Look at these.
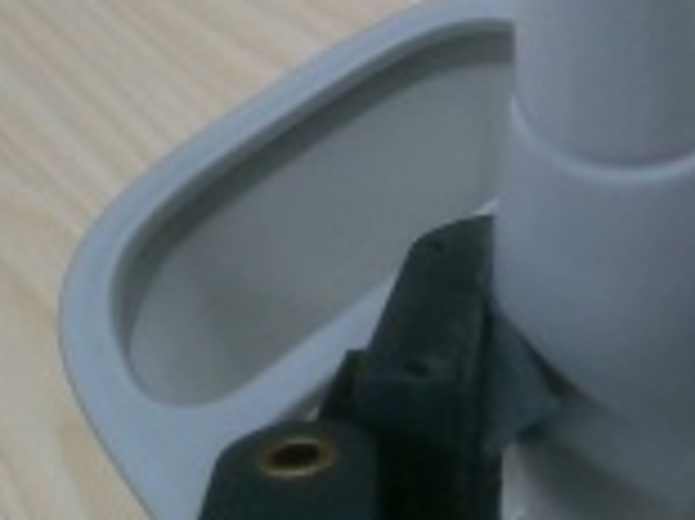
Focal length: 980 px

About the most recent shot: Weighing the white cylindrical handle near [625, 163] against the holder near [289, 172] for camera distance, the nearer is the white cylindrical handle.
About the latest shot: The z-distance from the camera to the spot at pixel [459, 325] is 8 cm.
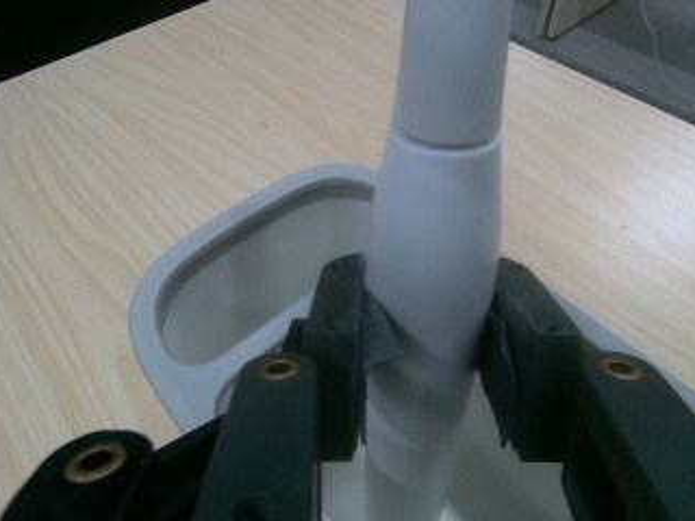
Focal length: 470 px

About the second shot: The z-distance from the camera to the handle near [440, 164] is 7 cm.
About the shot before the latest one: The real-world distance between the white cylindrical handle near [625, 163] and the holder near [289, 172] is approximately 7 cm.
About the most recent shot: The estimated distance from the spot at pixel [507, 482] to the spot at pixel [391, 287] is 14 cm.
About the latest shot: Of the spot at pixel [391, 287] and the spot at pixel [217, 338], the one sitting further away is the spot at pixel [217, 338].
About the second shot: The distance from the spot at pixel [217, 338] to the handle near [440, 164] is 8 cm.
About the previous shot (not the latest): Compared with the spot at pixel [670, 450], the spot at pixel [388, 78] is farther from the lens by 5 cm.
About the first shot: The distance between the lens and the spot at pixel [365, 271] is 14 cm.
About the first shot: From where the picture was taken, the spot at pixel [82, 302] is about 11 cm away.
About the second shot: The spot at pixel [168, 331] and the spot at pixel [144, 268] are 16 cm apart.
